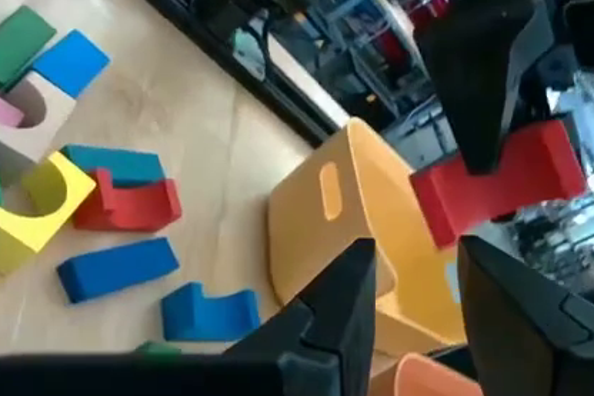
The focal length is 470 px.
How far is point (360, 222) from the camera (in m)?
0.363
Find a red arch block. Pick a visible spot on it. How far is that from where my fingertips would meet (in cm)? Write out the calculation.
Where the fingertips would meet: at (413, 250), depth ≈ 10.9 cm
Red arch block: at (464, 199), depth ≈ 18.7 cm
Ahead = object depth - fingertip depth = 18.7 - 10.9 = 7.8 cm
Right of the fingertips ≈ 2.8 cm
Down from the fingertips ≈ -0.7 cm
Total distance = √(ahead² + right² + down²) = √(7.8² + 2.8² + (-0.7)²) = 8.3 cm
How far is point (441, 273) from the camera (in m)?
0.600
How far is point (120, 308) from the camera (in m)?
0.281
